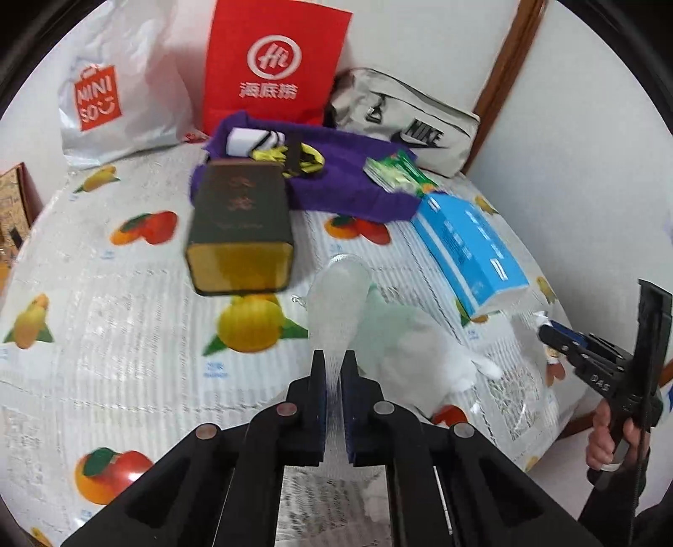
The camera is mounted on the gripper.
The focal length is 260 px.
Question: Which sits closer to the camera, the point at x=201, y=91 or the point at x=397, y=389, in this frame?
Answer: The point at x=201, y=91 and the point at x=397, y=389 differ in depth, and the closer of them is the point at x=397, y=389.

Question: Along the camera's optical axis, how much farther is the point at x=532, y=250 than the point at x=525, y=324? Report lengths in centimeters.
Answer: The depth gap between the point at x=525, y=324 and the farther point at x=532, y=250 is 24.6 centimeters.

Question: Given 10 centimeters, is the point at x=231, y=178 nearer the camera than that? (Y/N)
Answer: N.

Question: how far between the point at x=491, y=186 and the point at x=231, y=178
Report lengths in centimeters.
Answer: Between the point at x=491, y=186 and the point at x=231, y=178, the distance is 74.1 centimeters.

